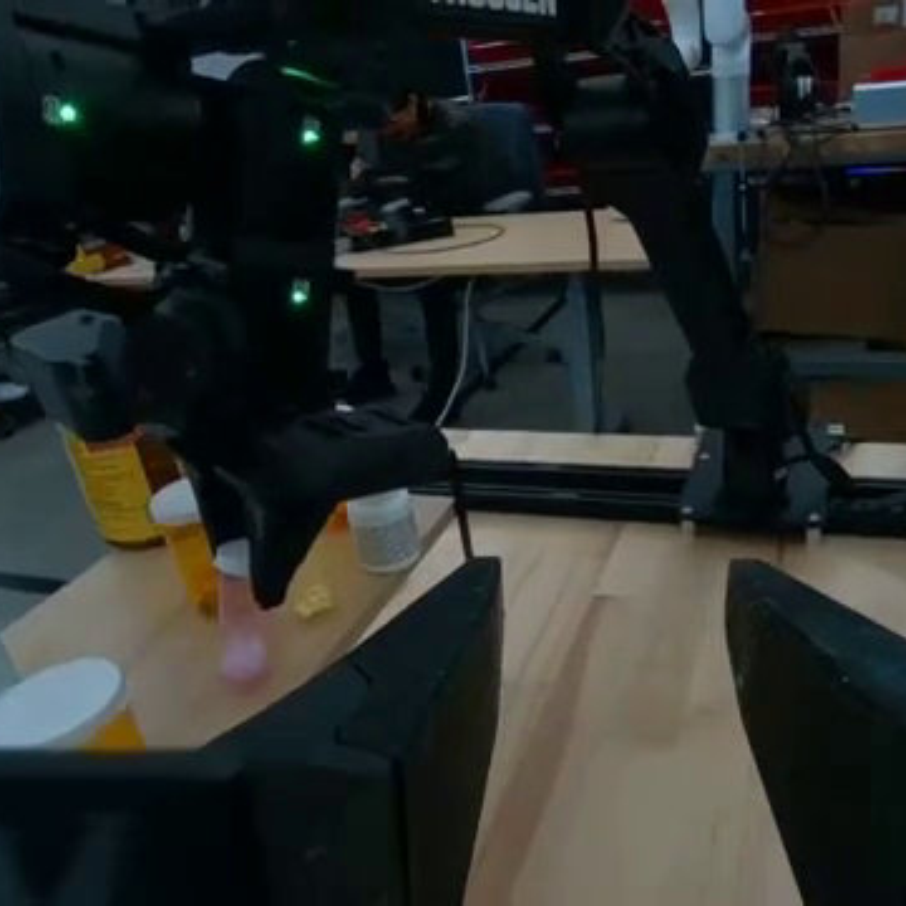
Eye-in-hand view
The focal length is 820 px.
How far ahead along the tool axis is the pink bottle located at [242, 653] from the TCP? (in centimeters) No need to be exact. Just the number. 23
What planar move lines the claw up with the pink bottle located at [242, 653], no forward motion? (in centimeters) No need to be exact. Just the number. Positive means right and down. -16, 16
